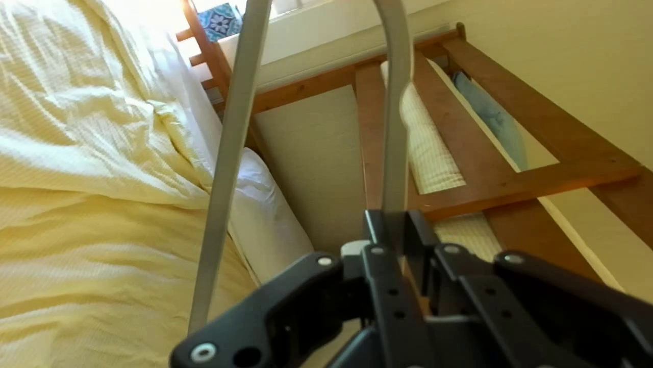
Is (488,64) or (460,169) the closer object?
(460,169)

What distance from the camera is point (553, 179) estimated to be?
55.1cm

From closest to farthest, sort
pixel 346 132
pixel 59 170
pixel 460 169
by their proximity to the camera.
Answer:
pixel 460 169 → pixel 59 170 → pixel 346 132

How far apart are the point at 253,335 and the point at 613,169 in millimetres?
608

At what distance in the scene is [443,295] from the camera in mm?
120

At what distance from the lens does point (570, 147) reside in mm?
599

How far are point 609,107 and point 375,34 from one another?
90.9 centimetres

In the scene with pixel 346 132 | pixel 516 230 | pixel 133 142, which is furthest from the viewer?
pixel 346 132

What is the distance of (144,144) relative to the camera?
3.323ft

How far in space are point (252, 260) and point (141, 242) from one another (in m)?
0.49

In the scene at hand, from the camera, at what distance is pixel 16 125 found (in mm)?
694

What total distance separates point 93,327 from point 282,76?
111.4 centimetres

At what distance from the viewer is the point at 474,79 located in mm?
976

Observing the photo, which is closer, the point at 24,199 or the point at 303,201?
the point at 24,199

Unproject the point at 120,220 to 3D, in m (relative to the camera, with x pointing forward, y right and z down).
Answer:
(0.910, -0.506, 0.081)

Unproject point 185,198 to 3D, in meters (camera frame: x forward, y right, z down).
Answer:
(1.132, -0.432, 0.036)

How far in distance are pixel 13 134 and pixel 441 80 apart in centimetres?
97.8

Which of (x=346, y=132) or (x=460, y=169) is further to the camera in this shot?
(x=346, y=132)

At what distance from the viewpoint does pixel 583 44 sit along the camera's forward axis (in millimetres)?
1287

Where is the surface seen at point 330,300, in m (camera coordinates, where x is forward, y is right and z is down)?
(0.120, 0.000, 0.036)

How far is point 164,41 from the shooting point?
1259mm

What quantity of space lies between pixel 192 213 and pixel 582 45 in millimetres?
1431

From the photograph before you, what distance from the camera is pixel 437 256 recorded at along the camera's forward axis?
4.91 inches
